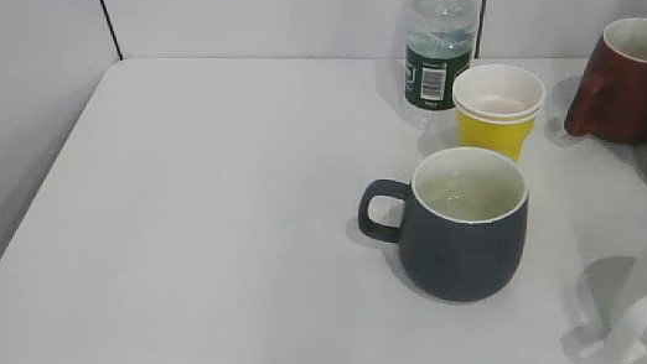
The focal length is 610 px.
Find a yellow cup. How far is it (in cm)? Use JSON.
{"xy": [500, 97], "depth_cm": 51.8}
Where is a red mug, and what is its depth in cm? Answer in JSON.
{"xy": [630, 97], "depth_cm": 52.4}
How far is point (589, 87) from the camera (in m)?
0.52
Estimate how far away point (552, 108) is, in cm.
60.6
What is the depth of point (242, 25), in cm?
65.1
